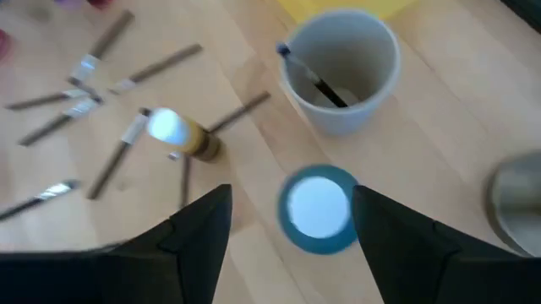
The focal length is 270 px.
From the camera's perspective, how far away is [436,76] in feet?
0.921

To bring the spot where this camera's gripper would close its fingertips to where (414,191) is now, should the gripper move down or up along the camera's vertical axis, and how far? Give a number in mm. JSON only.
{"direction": "down", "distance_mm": 21}

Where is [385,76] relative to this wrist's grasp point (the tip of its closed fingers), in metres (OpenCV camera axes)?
(0.076, -0.073, 0.093)

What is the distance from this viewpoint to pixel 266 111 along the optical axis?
0.313 m

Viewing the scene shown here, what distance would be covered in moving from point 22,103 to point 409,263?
531 millimetres

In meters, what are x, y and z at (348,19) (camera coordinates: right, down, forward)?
(0.060, -0.098, 0.206)

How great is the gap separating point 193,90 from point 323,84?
0.180 m

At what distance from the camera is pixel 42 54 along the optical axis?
41.7cm

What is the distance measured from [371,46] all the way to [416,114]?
10.4cm

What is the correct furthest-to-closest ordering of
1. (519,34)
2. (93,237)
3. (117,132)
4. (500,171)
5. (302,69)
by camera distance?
1. (117,132)
2. (93,237)
3. (519,34)
4. (500,171)
5. (302,69)

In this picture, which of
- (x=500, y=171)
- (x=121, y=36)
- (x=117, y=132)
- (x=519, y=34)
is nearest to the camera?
(x=500, y=171)

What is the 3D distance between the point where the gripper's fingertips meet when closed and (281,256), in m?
0.187

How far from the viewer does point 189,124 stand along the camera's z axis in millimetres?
241

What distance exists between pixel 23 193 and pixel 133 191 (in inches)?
6.77

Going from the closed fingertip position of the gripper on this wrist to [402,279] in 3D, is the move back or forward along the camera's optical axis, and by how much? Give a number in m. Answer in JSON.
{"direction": "back", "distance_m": 0.036}

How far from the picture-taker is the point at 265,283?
27.2 cm

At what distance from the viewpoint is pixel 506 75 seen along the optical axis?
0.266 meters

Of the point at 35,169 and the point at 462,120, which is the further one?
the point at 35,169

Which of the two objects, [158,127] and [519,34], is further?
[519,34]

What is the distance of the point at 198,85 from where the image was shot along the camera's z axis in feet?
1.122

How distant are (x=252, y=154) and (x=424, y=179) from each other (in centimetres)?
17.5

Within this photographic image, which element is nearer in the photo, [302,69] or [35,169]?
[302,69]

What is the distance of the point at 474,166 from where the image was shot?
10.02 inches

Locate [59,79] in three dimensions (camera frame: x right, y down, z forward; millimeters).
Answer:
(-306, -103, 397)

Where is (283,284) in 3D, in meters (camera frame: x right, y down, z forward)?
(0.014, 0.132, 0.268)

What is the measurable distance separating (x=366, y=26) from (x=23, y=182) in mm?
460

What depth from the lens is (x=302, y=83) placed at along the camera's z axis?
0.765 feet
